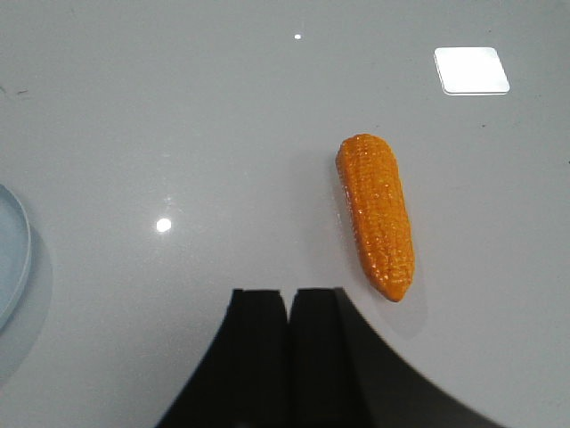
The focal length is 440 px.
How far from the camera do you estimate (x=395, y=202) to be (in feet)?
1.06

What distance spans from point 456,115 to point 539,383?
24.1 centimetres

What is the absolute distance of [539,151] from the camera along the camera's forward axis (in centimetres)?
39.9

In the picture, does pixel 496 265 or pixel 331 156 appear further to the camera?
pixel 331 156

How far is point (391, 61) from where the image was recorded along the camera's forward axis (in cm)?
46.4

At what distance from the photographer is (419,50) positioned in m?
0.47

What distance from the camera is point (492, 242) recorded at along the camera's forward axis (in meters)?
0.35

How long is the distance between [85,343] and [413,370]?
0.936 ft

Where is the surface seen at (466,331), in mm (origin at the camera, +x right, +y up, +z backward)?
(130, -90, -311)

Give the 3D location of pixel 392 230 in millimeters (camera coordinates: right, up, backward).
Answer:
(78, -19, -310)

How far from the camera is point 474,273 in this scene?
335mm

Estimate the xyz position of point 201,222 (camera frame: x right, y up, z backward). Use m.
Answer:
(-0.066, -0.015, -0.359)

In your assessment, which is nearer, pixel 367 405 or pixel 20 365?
pixel 367 405

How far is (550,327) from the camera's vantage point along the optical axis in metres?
0.31

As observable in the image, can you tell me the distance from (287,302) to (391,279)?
78 mm

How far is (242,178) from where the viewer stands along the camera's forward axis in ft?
1.26

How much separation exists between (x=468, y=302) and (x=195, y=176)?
240mm

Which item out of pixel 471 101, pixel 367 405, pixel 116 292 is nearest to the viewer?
pixel 367 405

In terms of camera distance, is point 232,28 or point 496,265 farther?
point 232,28

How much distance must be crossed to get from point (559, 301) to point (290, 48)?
13.51 inches

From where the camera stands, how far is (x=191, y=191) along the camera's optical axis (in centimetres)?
37.6

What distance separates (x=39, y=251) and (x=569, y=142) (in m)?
0.47

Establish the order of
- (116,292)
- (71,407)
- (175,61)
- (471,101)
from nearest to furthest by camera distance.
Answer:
(71,407) < (116,292) < (471,101) < (175,61)
